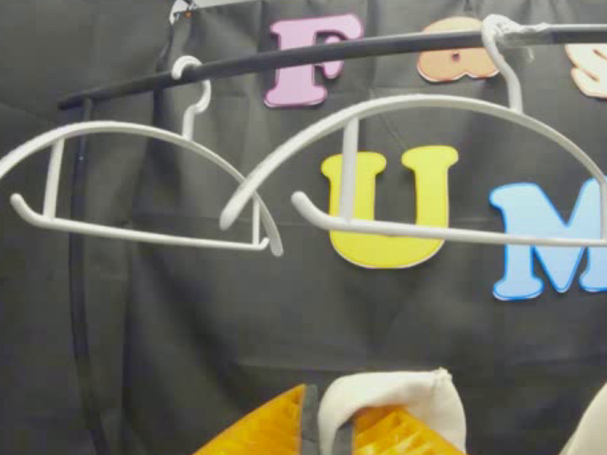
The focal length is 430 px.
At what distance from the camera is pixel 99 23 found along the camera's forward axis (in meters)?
0.969

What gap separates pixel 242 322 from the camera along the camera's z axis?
0.915 metres

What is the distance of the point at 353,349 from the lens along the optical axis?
33.97 inches

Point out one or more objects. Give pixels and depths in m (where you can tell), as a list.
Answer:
- cloth (390, 390)
- black rail (537, 37): 0.283 m

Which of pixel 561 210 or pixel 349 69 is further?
pixel 349 69

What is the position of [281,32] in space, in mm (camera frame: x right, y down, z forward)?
(-75, -685, 1195)

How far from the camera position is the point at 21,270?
75.1 cm

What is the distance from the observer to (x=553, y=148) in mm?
889

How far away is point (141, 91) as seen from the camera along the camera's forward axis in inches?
16.60

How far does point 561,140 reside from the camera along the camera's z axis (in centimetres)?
28.8

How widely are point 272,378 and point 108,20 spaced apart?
45.59 inches

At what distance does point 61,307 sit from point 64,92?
1.892 feet

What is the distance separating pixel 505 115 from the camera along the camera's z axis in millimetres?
281

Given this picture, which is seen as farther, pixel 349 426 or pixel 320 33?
pixel 320 33

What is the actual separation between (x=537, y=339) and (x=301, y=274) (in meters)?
0.537

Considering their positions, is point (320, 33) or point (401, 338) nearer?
point (401, 338)

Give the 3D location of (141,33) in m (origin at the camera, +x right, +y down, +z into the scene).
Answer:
(-0.529, -0.678, 1.153)

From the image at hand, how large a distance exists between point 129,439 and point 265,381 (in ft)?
1.422
